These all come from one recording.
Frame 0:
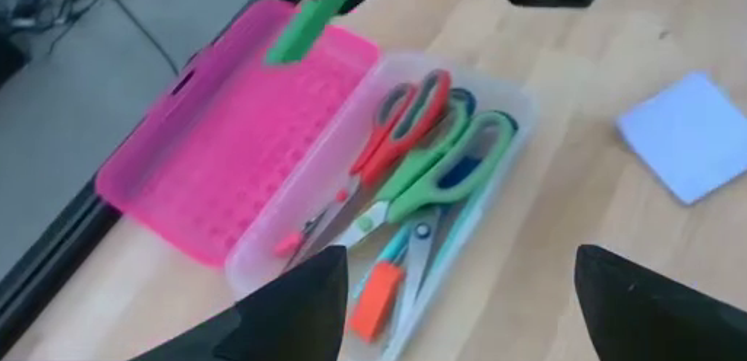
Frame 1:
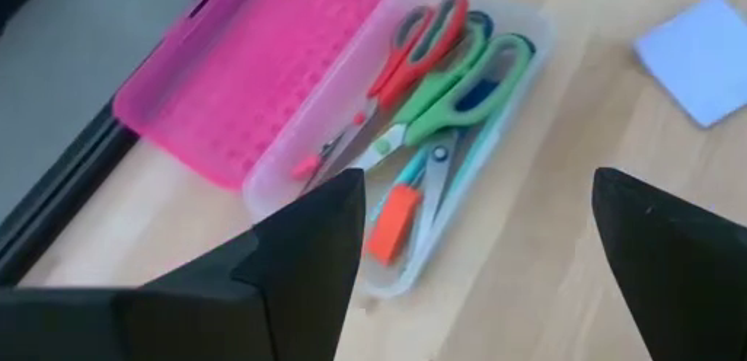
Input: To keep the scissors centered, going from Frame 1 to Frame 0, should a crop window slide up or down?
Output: Down.
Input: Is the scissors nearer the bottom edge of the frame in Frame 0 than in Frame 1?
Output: Yes.
